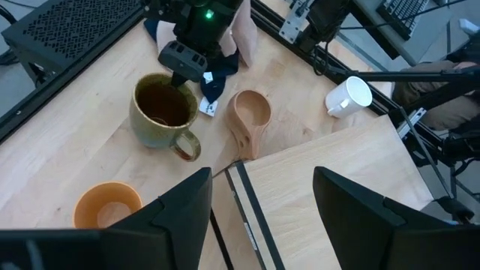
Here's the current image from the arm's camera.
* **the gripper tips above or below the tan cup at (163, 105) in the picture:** below
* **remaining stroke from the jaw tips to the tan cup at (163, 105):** 33.1 cm
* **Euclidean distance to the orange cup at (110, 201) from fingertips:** 35.4 cm
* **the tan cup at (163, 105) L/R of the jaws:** left
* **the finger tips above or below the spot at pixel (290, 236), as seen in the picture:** above
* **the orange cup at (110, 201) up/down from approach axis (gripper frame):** 16.8 cm down
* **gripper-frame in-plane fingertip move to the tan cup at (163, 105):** 15.1 cm left and 3.9 cm down
